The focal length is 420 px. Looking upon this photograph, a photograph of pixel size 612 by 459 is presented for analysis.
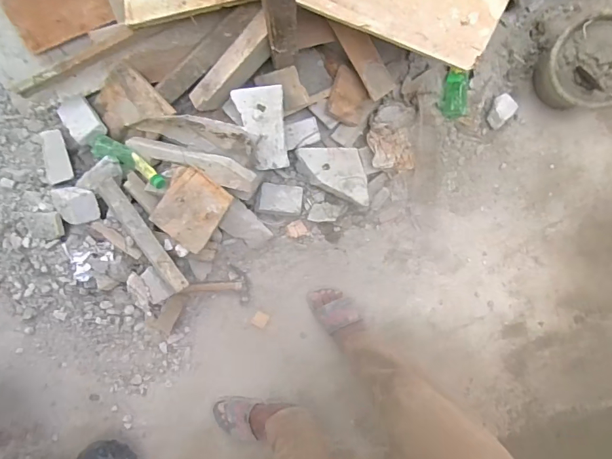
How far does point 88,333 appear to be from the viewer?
4.039 ft

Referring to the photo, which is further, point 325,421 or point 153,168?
point 325,421

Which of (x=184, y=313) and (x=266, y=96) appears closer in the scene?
(x=266, y=96)

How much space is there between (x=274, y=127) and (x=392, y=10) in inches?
14.84

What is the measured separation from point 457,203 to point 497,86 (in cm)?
35.9

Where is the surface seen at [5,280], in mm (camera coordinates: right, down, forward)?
(-870, 149, 1221)

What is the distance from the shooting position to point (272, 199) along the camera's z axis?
116.4cm

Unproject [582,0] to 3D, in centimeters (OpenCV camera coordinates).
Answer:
(79.3, -65.5, 120.9)

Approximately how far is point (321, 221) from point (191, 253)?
1.220 ft

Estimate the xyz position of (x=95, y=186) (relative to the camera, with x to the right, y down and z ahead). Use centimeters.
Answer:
(-55.4, -11.3, 110.8)

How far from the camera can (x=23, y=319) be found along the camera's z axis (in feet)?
4.024

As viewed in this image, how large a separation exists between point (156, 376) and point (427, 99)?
1.106 metres

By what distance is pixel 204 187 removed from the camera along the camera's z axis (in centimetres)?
106.0

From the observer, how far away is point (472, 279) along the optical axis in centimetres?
125.1

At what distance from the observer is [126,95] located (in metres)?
1.132

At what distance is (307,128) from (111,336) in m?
0.824

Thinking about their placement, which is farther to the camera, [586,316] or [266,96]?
[586,316]

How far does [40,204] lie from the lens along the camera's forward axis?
1.158 meters

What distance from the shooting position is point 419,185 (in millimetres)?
1203

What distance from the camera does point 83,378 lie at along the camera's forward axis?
4.095 feet

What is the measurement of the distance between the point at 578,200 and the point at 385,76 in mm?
701

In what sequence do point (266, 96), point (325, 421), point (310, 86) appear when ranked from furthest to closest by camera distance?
point (325, 421) > point (310, 86) > point (266, 96)

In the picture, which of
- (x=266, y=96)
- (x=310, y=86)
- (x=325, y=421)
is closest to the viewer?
(x=266, y=96)
